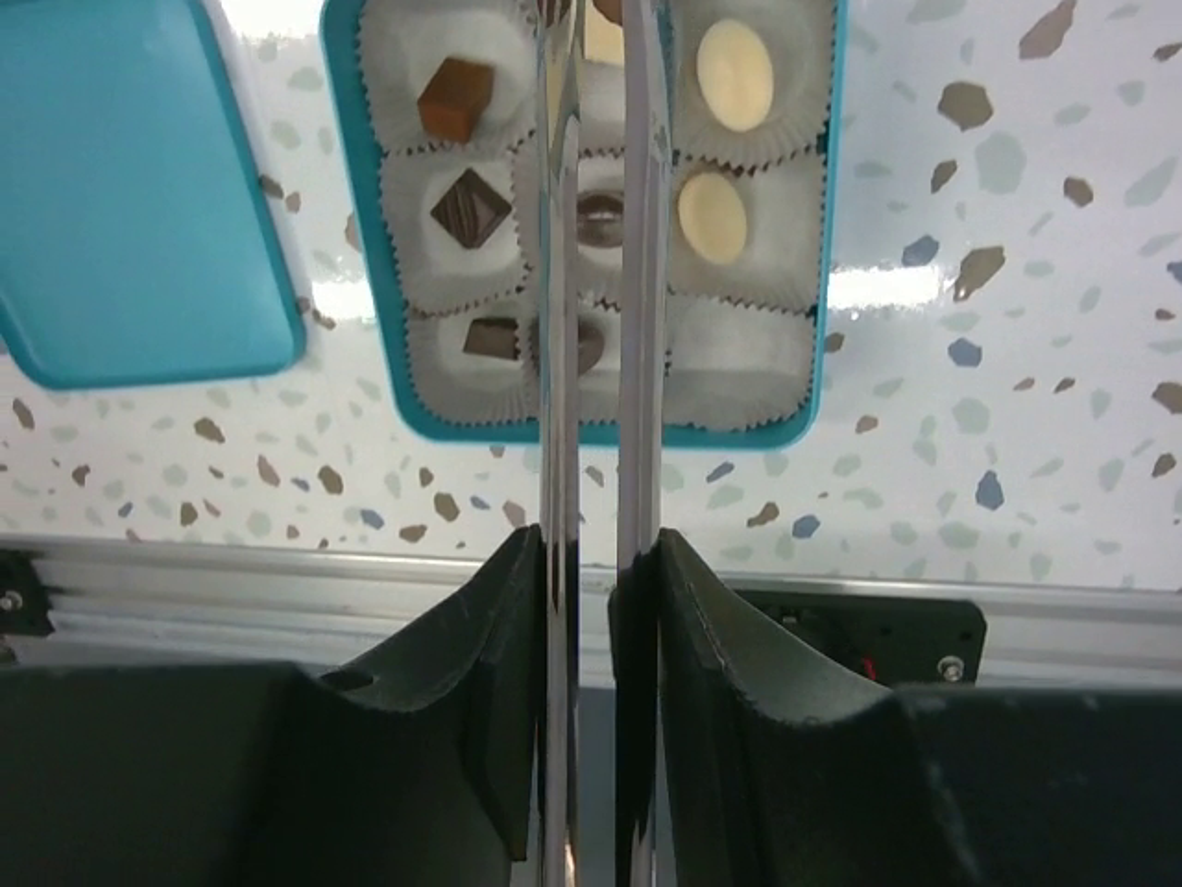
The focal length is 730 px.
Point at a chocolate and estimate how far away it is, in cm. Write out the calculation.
Pixel: (470, 211)
Endpoints: (448, 188), (491, 231)
Span in the image = sqrt((491 - 448)^2 + (231 - 188)^2) = 61 px
Actual span: about 2.6 cm
Depth = focal length * actual span / span in the image = 730 * 2.6 / 61 = 31.1 cm
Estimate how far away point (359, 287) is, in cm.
36.3
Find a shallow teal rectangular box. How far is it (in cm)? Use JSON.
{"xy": [362, 143], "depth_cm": 29.2}
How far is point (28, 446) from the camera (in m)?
0.452
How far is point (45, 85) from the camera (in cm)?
34.5
